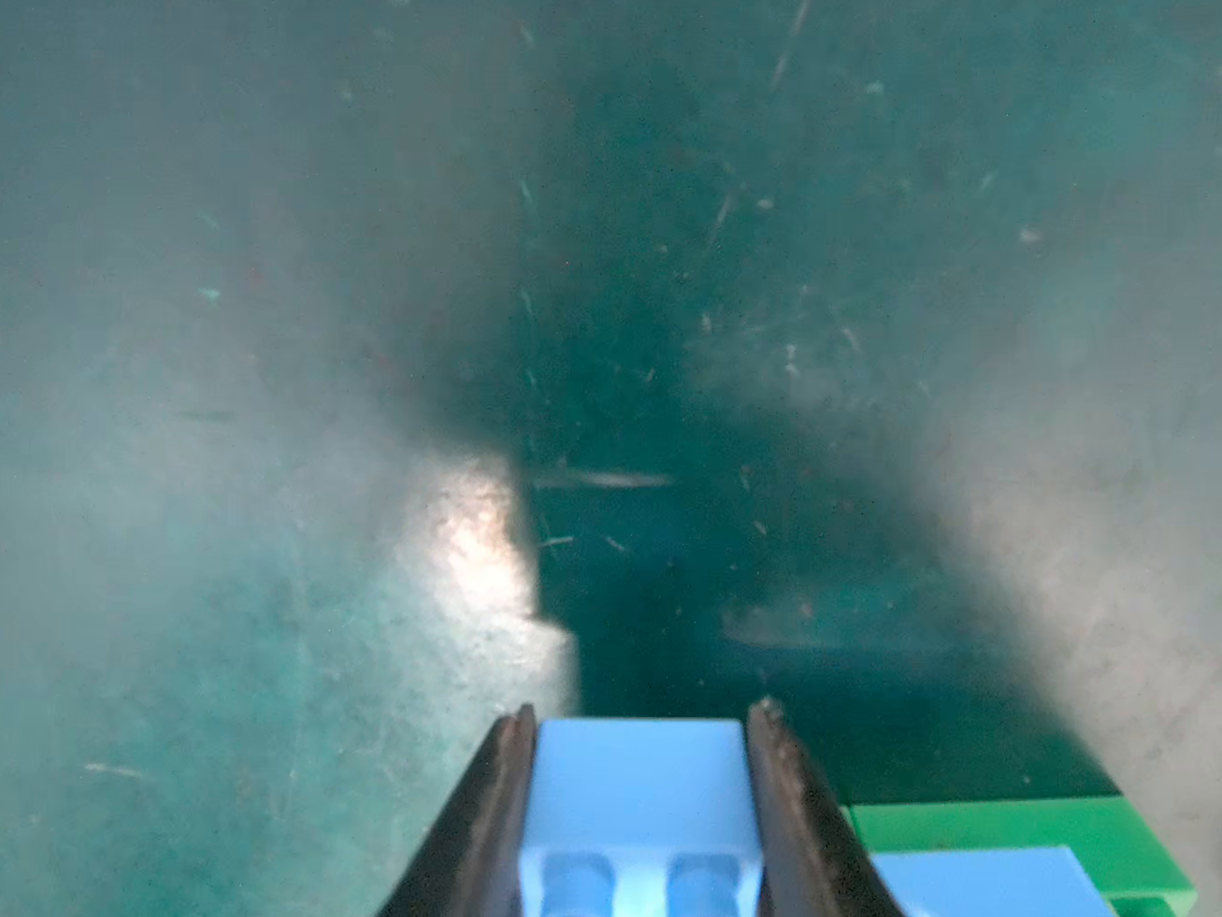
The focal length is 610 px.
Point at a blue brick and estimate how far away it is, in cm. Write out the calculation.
Position in the image: (644, 839)
Opposite edges: (522, 845), (759, 845)
Size in pixels = 759 − 522 = 237 px
Real size ≈ 3.0 cm
Depth = focal length × real size / size in pixels = 610 × 3.0 / 237 = 7.7 cm
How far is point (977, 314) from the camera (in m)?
0.09
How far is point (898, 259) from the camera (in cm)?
8.6
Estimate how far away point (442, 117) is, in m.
0.08
